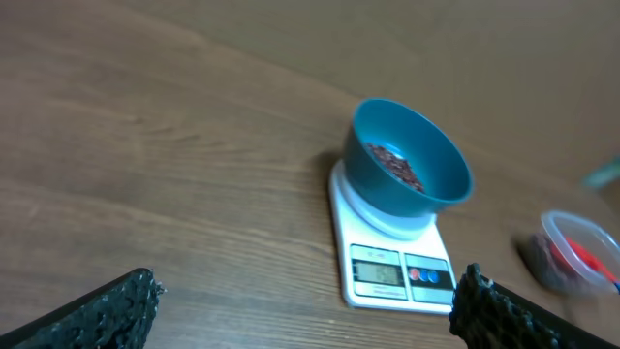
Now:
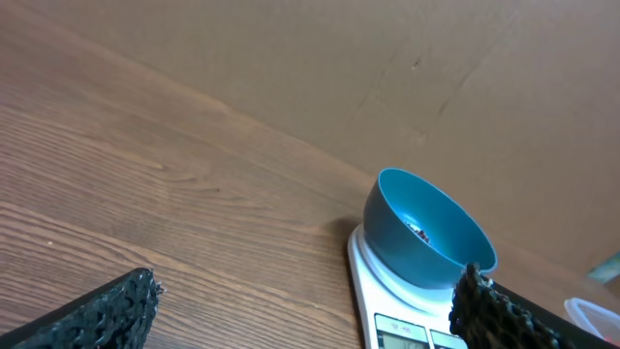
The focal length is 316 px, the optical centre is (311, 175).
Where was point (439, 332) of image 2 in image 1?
[413, 254]
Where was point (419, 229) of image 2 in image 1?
[402, 158]
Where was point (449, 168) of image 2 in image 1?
[444, 86]
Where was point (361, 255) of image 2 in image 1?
[341, 190]
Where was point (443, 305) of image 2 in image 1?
[418, 231]
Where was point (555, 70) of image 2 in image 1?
out of view
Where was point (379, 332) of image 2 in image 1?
[354, 260]
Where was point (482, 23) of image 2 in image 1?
out of view
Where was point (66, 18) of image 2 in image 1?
out of view
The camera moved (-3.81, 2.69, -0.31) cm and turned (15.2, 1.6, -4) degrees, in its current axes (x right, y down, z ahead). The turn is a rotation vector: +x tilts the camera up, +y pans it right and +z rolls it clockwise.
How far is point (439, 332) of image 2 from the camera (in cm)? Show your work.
In image 1: (413, 254)
Lens distortion: small
With the camera's turn undone = (413, 254) rotated by (-15.2, -1.6, 4) degrees = (405, 358)
Parallax in x = 405 - 439 = -34 px
Pixels from centre = 405 - 311 = 94 px
Depth = (focal length × move right - pixels from centre × move ahead) / parallax = (316 × (-3.81) - 94 × (-0.31)) / (-34) = (-1203.96 - (-29.14)) / (-34) = -1174.82 / (-34) = 34.6 cm
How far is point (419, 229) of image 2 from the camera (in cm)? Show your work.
In image 1: (402, 158)
Lens distortion: small
With the camera's turn undone = (402, 158) rotated by (-15.2, -1.6, 4) degrees = (393, 249)
Parallax in x = 393 - 419 = -26 px
Pixels from centre = 393 - 311 = 82 px
Depth = (focal length × move right - pixels from centre × move ahead) / parallax = (316 × (-3.81) - 82 × (-0.31)) / (-26) = (-1203.96 - (-25.42)) / (-26) = -1178.54 / (-26) = 45.3 cm
